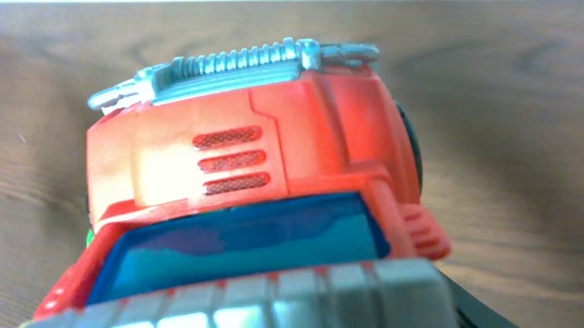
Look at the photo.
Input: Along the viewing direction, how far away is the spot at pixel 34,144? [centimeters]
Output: Around 44.7 centimetres.
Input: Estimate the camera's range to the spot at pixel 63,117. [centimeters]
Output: I'd say 44.9 centimetres.
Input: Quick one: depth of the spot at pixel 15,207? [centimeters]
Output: Somewhere near 42.7 centimetres.
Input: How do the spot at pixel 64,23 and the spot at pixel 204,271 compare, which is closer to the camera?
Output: The closer one is the spot at pixel 204,271.
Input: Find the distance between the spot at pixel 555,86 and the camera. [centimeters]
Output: Roughly 32.8 centimetres from the viewpoint.
